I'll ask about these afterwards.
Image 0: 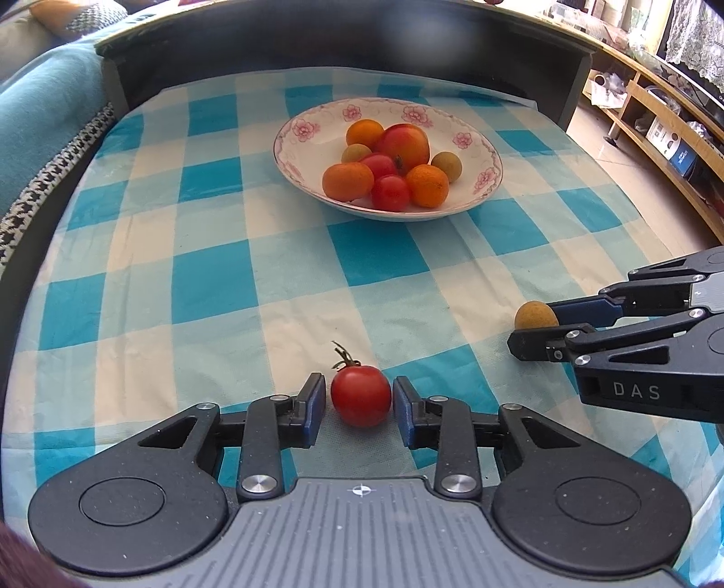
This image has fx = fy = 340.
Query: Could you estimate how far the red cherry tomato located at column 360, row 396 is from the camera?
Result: approximately 0.143 metres
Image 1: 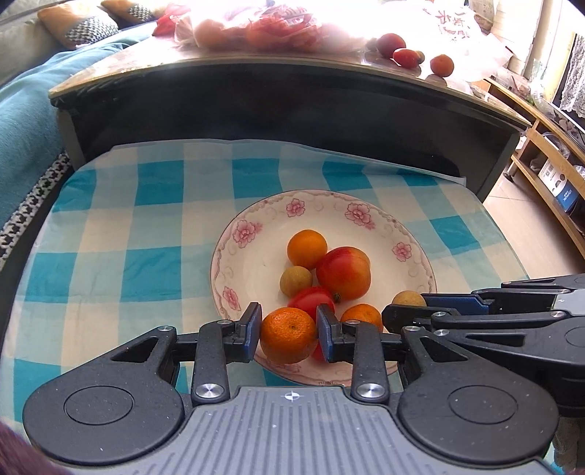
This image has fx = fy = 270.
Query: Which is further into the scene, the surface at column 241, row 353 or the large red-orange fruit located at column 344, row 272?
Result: the large red-orange fruit located at column 344, row 272
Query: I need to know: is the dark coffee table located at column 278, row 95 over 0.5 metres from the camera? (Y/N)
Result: N
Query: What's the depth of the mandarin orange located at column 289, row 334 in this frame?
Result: approximately 0.135 metres
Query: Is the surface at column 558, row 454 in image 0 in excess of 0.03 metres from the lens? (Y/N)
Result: Y
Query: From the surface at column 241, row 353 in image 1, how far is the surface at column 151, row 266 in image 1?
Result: approximately 0.165 metres
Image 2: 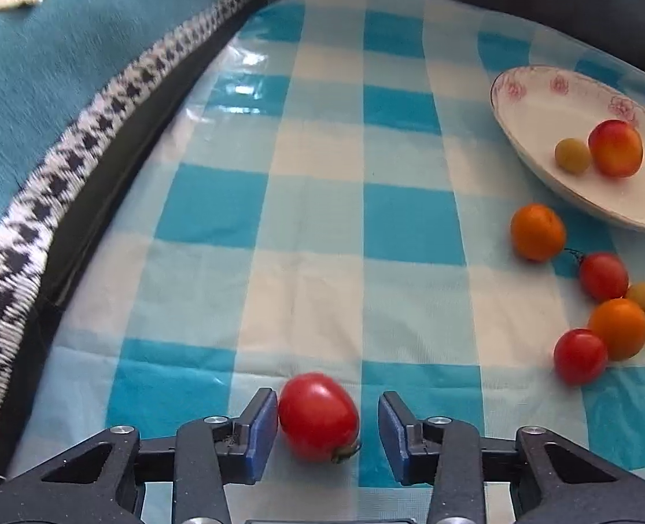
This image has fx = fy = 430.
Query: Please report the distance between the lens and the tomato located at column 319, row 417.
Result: approximately 0.139 metres
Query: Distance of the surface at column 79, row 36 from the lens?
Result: approximately 0.189 metres
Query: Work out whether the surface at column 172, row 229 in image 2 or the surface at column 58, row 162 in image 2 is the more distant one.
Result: the surface at column 172, row 229 in image 2
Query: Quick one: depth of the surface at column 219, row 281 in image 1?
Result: approximately 0.194 metres
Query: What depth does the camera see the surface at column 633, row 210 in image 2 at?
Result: approximately 0.249 metres
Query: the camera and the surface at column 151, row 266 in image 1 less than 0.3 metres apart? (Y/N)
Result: Y
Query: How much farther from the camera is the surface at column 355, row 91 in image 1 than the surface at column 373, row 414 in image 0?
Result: 0.114 metres
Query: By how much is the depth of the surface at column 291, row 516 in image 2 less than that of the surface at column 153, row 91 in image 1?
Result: 0.069 metres
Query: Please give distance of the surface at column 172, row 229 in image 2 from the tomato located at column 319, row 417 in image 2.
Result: approximately 0.139 metres
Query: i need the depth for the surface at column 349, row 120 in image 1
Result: approximately 0.290 metres
